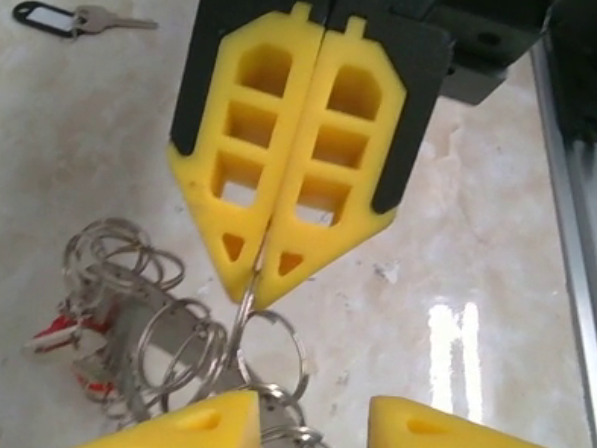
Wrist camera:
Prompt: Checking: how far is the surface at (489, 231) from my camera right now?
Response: About 0.340 m.

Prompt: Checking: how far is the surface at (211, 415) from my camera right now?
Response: About 0.084 m.

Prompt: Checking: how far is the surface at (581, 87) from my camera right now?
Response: About 0.400 m.

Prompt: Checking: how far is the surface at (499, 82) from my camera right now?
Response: About 0.164 m.

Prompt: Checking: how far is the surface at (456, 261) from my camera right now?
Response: About 0.326 m.

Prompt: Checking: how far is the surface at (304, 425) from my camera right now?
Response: About 0.269 m.

